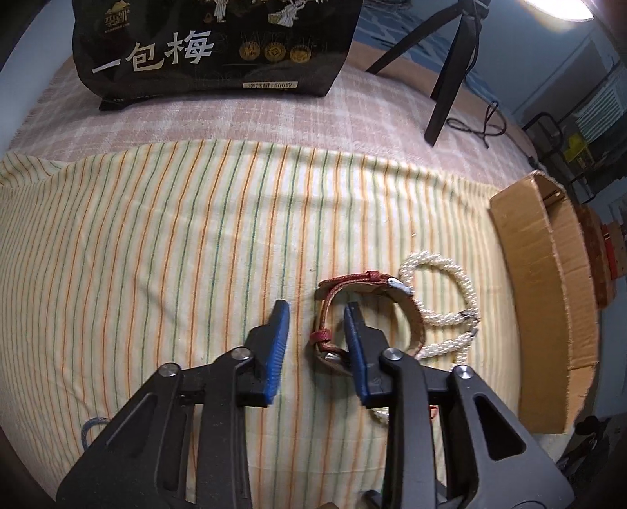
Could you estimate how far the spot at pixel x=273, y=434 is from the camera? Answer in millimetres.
About 98 millimetres.
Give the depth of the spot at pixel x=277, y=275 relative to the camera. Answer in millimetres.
127 millimetres from the camera.
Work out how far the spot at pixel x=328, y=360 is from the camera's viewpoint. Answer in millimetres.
Looks like 103 millimetres.
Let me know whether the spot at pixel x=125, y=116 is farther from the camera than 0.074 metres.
Yes
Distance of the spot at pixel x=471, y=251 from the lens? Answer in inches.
Roughly 6.7 inches from the viewpoint.
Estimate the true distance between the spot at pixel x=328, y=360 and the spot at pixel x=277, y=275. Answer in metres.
About 0.052 metres apart.
